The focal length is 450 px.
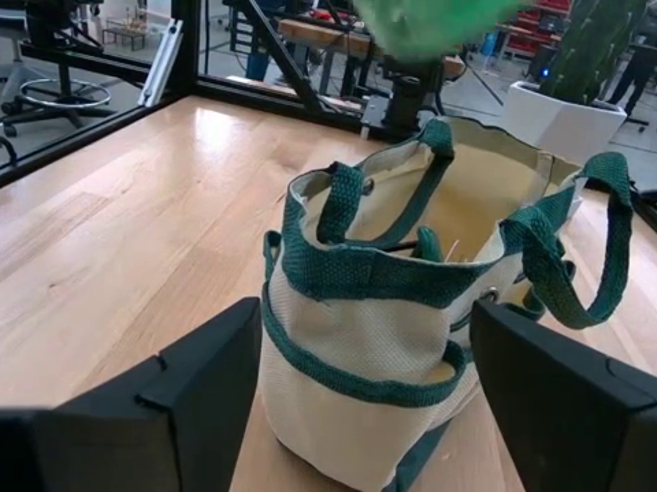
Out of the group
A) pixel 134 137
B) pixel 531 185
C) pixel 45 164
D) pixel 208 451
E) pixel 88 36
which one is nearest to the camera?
pixel 208 451

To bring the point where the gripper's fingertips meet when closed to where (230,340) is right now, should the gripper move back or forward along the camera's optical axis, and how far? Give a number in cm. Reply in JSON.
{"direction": "back", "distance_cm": 2.8}

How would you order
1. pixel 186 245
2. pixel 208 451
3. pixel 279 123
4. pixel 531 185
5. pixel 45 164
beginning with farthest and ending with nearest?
pixel 279 123 → pixel 45 164 → pixel 186 245 → pixel 531 185 → pixel 208 451

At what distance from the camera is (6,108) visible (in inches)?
94.09

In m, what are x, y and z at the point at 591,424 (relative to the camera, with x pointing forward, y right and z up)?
(0.064, 0.038, -0.026)

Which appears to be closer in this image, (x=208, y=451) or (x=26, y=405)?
(x=208, y=451)

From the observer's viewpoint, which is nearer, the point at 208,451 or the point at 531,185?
the point at 208,451

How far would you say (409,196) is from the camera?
26.9 cm

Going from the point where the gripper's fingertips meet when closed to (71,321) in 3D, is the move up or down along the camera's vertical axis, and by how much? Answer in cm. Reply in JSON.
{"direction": "down", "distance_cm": 2.9}

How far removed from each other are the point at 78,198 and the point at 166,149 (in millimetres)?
150

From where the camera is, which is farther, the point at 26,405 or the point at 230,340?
the point at 26,405

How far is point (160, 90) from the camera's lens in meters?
0.654

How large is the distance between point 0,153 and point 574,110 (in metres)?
0.583

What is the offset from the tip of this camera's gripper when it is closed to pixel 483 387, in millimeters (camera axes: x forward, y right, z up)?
(-11, 24, -13)

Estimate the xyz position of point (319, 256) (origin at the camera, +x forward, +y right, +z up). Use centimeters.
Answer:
(12.5, -0.2, -0.3)

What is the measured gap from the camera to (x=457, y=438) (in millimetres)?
255

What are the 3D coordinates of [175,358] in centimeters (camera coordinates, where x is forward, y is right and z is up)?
(7.4, -2.5, -1.9)

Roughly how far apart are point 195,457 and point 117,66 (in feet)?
2.669

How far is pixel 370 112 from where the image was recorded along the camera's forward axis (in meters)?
0.731

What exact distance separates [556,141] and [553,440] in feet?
1.653

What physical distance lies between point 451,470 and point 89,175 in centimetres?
40.8

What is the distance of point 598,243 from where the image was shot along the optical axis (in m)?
0.523

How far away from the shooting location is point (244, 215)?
1.398 ft

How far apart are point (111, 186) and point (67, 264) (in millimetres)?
131

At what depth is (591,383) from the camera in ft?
0.214

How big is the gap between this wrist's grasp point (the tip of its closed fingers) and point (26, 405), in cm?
20.5

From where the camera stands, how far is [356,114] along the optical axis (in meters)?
0.738
